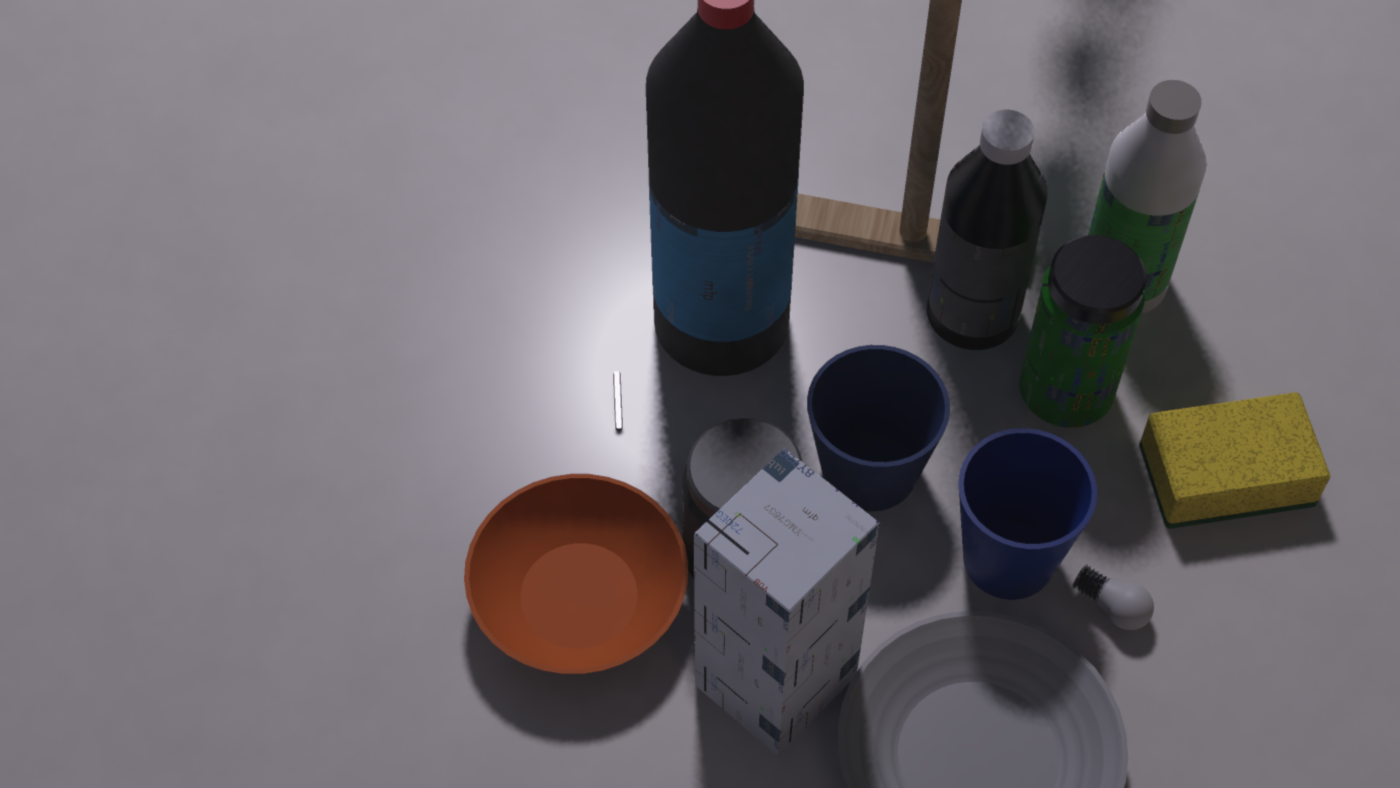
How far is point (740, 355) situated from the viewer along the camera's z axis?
1.332 m

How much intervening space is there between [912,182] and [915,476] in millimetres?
197

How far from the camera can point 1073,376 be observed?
1273 millimetres

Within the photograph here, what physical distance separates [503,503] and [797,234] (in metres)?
0.286

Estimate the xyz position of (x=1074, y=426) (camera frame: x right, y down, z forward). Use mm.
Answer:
(233, 20, 1321)

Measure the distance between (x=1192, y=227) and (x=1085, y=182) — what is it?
7.7 centimetres

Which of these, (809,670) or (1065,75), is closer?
(809,670)

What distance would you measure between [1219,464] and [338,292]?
0.569 metres

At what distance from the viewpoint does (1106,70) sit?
1482 millimetres

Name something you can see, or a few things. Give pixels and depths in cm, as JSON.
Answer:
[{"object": "bottle", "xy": [987, 236], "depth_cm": 125.6}, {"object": "bowl", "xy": [576, 573], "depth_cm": 127.1}]

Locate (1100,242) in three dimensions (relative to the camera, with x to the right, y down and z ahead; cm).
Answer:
(23.4, -8.9, 124.2)

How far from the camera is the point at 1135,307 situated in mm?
1230

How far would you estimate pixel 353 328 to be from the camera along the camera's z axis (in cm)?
136.9

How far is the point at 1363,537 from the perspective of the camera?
1.288 m

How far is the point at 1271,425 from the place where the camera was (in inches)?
50.67

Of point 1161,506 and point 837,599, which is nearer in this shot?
point 837,599

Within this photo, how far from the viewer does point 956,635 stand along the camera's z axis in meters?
1.234

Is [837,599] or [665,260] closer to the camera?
[837,599]
